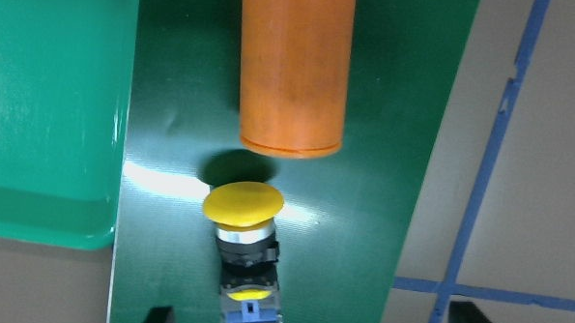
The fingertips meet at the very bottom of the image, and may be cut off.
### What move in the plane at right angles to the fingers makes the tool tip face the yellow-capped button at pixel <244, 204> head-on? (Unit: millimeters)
left 27 mm and up 29 mm

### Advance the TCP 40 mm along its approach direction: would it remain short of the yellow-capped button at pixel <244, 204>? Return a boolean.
true

